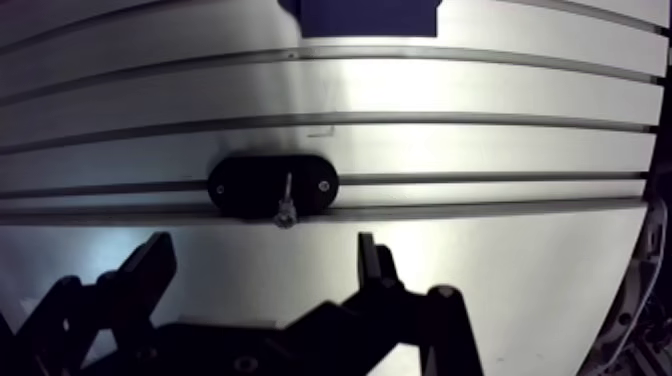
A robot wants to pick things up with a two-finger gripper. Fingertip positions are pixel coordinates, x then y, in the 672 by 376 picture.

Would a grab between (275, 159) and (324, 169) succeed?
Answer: No

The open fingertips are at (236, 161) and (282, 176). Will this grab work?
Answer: No

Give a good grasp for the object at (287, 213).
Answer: [[267, 192], [313, 205]]

